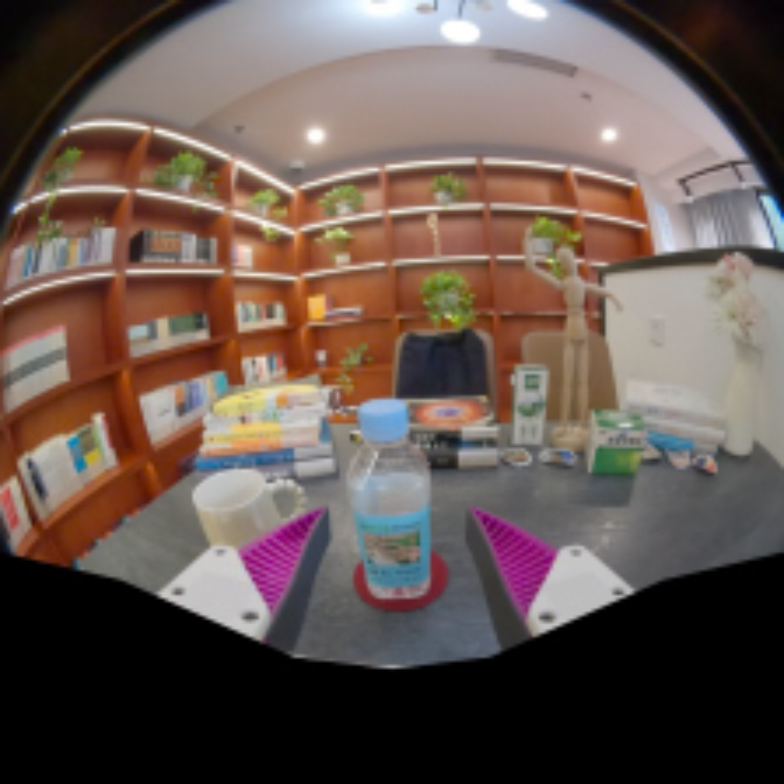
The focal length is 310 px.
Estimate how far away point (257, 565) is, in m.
0.087
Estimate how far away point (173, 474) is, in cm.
132.3
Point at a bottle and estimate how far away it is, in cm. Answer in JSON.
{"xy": [393, 498], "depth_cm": 18.2}
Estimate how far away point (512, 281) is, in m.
2.188
